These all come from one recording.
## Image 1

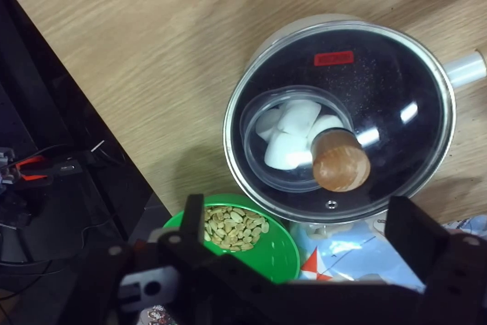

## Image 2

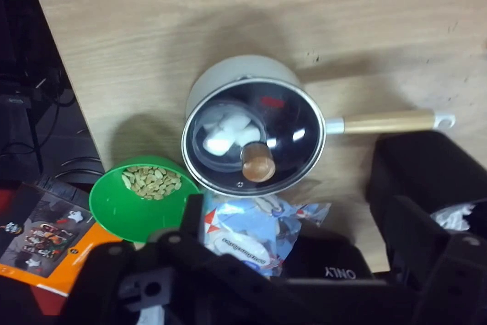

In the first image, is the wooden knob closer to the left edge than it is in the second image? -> No
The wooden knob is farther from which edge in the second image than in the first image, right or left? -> Right
